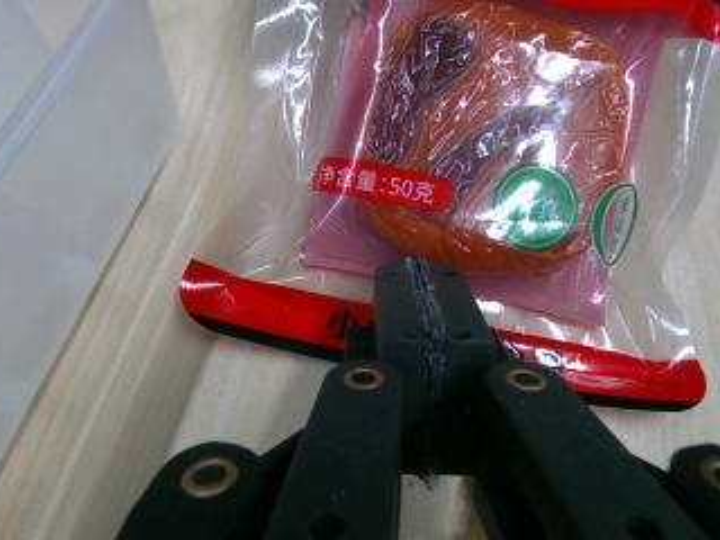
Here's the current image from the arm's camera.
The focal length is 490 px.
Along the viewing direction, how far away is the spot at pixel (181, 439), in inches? Depth: 4.1 inches.
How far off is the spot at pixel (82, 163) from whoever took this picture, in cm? Looks like 9.1 centimetres.
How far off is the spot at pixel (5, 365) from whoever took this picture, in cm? Depth: 9.0 centimetres.
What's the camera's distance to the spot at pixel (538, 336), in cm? Roughly 9.2 centimetres from the viewpoint.
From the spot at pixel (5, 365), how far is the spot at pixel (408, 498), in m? About 0.077 metres apart.
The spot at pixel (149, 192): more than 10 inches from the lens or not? Nope.
